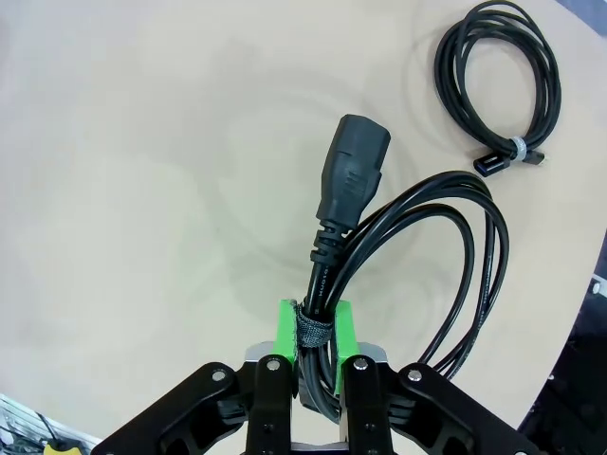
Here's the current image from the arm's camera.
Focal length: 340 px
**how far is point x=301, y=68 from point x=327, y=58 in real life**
0.9in

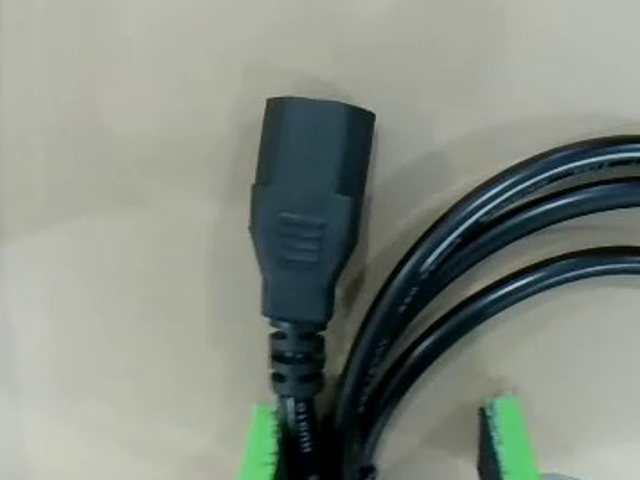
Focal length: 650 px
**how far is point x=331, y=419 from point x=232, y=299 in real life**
1.4in

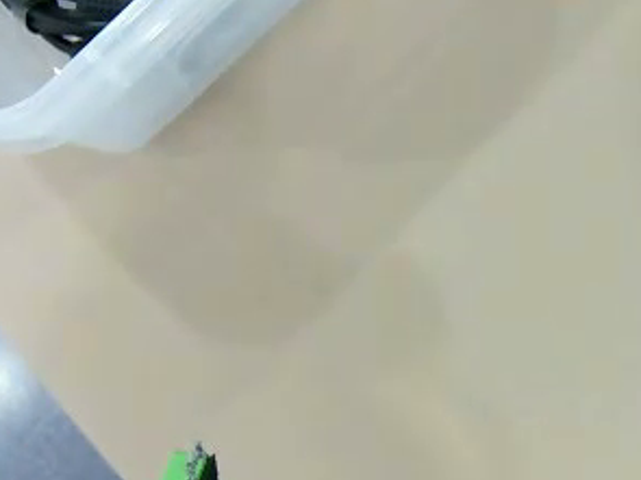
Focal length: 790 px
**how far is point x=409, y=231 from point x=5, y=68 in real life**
8.0in

